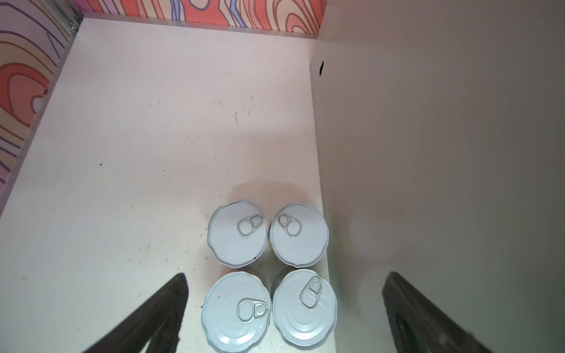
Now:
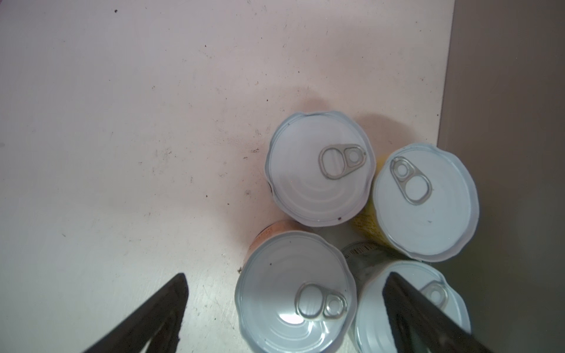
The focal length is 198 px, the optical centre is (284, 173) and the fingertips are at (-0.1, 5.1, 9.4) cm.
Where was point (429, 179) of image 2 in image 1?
[300, 221]
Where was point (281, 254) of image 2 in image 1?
[224, 289]
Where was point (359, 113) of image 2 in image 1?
[269, 185]
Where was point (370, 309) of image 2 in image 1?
[281, 304]
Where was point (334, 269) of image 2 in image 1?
[256, 288]
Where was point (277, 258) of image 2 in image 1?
[222, 292]
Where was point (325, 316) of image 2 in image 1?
[255, 317]
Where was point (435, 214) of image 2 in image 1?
[307, 239]
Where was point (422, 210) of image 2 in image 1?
[299, 239]
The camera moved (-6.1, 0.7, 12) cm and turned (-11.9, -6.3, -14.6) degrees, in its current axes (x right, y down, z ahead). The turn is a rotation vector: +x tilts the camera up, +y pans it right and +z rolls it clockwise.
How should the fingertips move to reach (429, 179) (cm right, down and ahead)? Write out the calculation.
In image 1: (300, 221)
Lens distortion: small
With the camera's turn undone = (300, 221) rotated by (11.9, 6.3, 14.6) degrees = (314, 185)
Parallax in x = 314 − 429 = -115 px
Pixels from centre = 314 − 284 = 30 px
Depth = (focal length × move right − pixels from centre × move ahead) ÷ parallax = (198 × (-6.1) − 30 × 12) ÷ (-115) = (-1207.8 − 360) ÷ (-115) = -1567.8 ÷ (-115) = 13.6 cm
Right of the camera = (x − centre x) × depth ÷ focal length = (429 − 284) × 13.6 ÷ 198 = 10.0 cm
Down from the camera = (y − centre y) × depth ÷ focal length = (179 − 173) × 13.6 ÷ 198 = 0.4 cm
From the fingertips = (right, down, depth) − fingertips = (10.0, 0.4, 13.6) − (-0.1, 5.1, 9.4) = (10.1, -4.7, 4.2) cm
If I closed now, would that point be between the fingertips? no
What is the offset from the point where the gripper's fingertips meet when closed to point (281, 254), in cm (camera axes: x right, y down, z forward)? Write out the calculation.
In image 1: (224, 289)
Lens distortion: small
With the camera's turn undone = (224, 289) rotated by (11.9, 6.3, 14.6) degrees = (232, 223)
Parallax in x = 232 − 281 = -49 px
Pixels from centre = 232 − 284 = -52 px
Depth = (focal length × move right − pixels from centre × move ahead) ÷ parallax = (198 × (-6.1) − (-52) × 12) ÷ (-49) = (-1207.8 − (-624)) ÷ (-49) = -583.8 ÷ (-49) = 11.9 cm
Right of the camera ≈ -0.2 cm
Down from the camera ≈ 4.6 cm
From the fingertips = (right, down, depth) − fingertips = (-0.2, 4.6, 11.9) − (-0.1, 5.1, 9.4) = (-0.1, -0.5, 2.5) cm
If I closed now, would that point be between the fingertips? no
